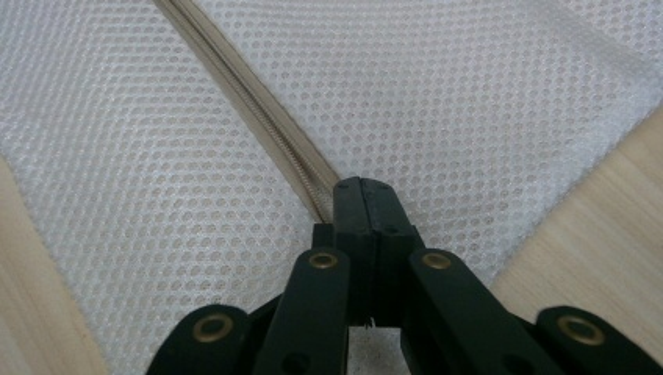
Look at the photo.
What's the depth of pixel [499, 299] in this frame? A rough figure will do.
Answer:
Approximately 105 mm.
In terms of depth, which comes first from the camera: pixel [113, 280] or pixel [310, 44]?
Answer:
Pretty sure it's pixel [113, 280].
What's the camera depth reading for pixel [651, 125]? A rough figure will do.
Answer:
It's roughly 119 mm from the lens.
